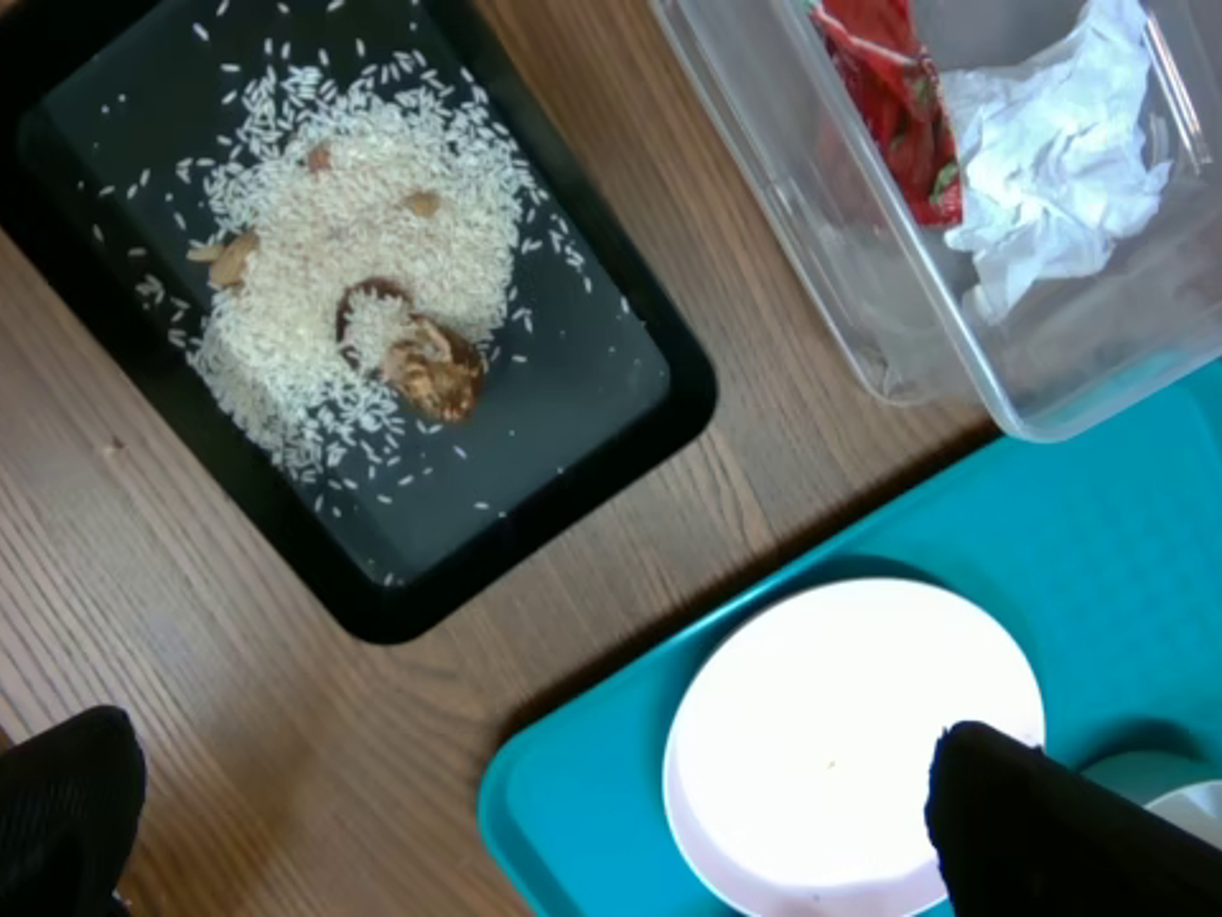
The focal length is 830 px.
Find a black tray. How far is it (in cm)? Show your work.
Location: (75, 98)
Opposite edges: (138, 383), (525, 92)
Size in pixels = √((525 − 138)² + (383 − 92)²) = 484 px
Physical size ≈ 19.8 cm
Depth = focal length × physical size / size in pixels = 830 × 19.8 / 484 = 34.0 cm
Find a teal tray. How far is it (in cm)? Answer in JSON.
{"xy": [1123, 538], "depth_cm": 40.1}
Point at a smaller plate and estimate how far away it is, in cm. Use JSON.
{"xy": [828, 696], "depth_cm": 40.3}
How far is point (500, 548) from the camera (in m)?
0.373
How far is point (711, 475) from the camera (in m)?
0.379
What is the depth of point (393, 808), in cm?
40.2
